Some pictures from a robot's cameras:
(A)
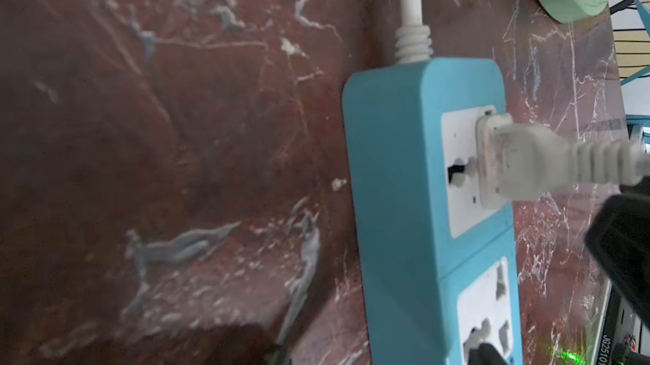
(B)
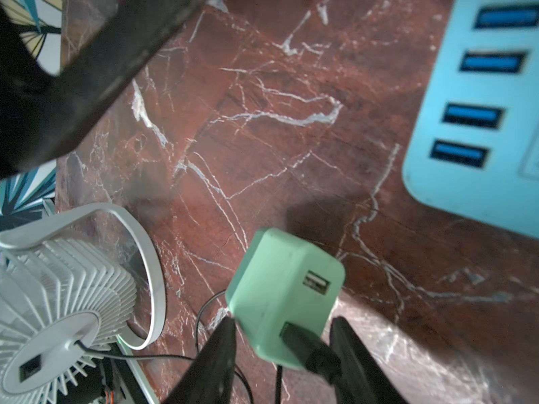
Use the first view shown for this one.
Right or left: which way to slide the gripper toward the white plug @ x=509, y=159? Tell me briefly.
Right, no doubt.
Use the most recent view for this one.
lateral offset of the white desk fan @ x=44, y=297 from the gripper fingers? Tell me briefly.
0.158 meters left or so.
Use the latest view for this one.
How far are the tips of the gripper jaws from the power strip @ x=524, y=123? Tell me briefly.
0.098 meters, roughly.
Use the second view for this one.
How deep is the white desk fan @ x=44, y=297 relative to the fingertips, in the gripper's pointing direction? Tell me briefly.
About 0.042 meters, forward only.
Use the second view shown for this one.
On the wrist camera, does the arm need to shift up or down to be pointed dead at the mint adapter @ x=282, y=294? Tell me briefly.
Up, in the camera frame.
